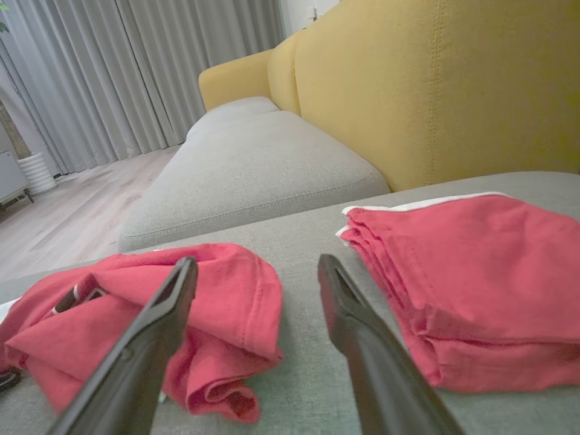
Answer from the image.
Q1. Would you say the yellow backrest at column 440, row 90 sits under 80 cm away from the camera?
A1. yes

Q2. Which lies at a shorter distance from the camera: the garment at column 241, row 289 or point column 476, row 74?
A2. the garment at column 241, row 289

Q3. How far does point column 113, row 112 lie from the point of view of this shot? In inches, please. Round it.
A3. 129 in

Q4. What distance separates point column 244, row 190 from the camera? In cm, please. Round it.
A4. 59 cm

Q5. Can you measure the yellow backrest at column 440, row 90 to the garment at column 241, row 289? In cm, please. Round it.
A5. 46 cm

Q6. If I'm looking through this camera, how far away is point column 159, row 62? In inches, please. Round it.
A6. 125 in

